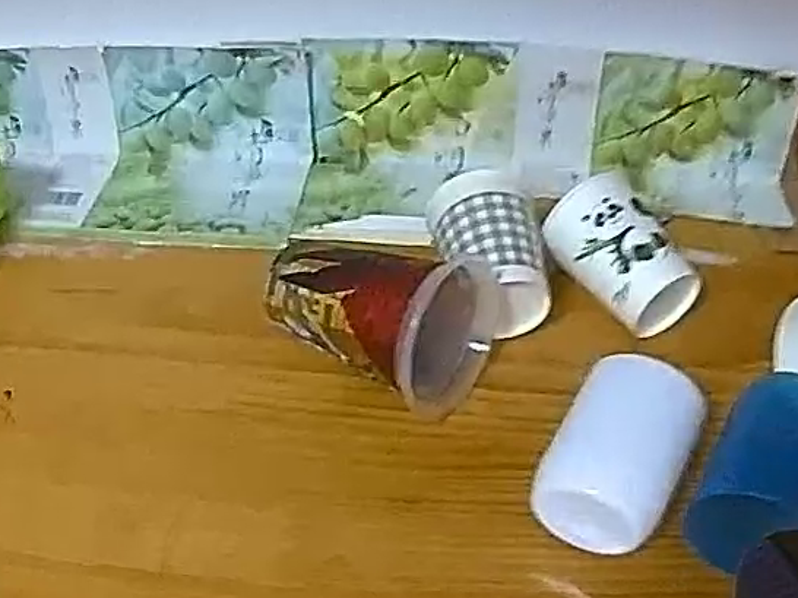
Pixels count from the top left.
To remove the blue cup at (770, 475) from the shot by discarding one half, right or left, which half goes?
right

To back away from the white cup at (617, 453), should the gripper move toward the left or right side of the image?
left

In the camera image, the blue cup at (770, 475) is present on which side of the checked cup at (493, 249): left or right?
right

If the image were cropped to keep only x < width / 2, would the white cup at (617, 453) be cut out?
yes

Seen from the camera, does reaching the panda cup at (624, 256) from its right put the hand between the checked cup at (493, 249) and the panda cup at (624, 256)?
no

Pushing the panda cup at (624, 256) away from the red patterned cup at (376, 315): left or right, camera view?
right

